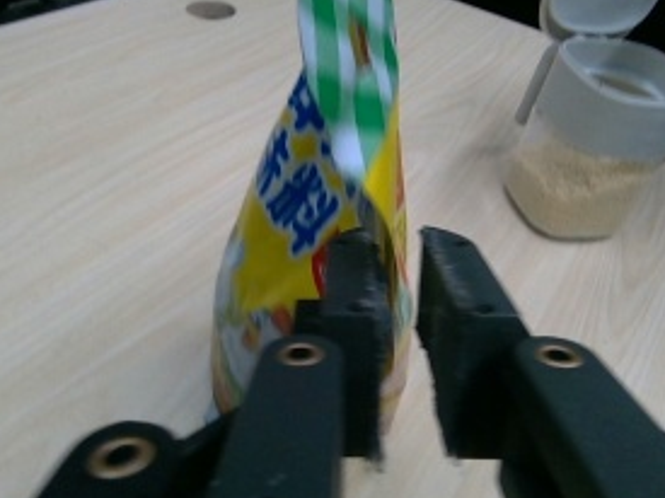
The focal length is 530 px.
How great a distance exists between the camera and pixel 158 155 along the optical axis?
354mm

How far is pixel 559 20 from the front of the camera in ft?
1.018

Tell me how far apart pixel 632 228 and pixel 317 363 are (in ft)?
1.161

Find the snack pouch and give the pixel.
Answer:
[322, 204]

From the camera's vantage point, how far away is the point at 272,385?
6.5cm

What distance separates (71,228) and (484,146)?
29.4 cm

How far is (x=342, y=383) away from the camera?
70mm

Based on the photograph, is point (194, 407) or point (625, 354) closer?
point (194, 407)

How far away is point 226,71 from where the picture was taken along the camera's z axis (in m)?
0.445

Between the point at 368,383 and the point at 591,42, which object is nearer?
the point at 368,383

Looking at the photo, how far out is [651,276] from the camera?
0.321 meters

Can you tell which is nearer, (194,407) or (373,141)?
(373,141)

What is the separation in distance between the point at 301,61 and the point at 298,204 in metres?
0.362

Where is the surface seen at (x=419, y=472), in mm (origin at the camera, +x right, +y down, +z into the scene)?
(37, 94, 221)

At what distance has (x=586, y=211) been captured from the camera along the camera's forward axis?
0.319 m

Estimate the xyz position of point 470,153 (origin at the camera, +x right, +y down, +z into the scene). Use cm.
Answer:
(10.5, -7.3, 39.6)

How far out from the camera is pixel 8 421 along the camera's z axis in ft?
0.723

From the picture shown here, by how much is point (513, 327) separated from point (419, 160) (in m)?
0.319
